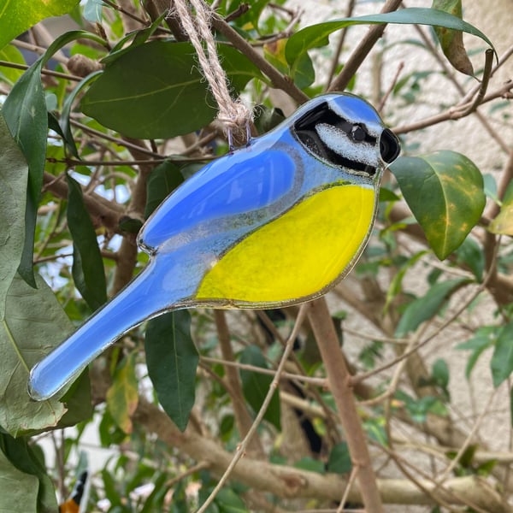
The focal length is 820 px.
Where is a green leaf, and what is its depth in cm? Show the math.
Location: (393, 17)
Edges: (289, 39), (484, 34)
Size in the image = √((484 − 289)² + (39 − 34)²) = 195 px
Real size ≈ 6.3 cm
Distance = focal length × real size ÷ size in the image = 820 × 6.3 ÷ 195 = 26.5 cm
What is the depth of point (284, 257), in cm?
24.1
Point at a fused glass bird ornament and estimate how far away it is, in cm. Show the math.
Location: (250, 229)
Edges: (29, 386), (391, 132)
Size in the image = √((391 − 29)² + (386 − 132)²) = 442 px
Real size ≈ 12.9 cm
Distance = focal length × real size ÷ size in the image = 820 × 12.9 ÷ 442 = 23.9 cm
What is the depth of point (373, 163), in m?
0.244
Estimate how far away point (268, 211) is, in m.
0.236
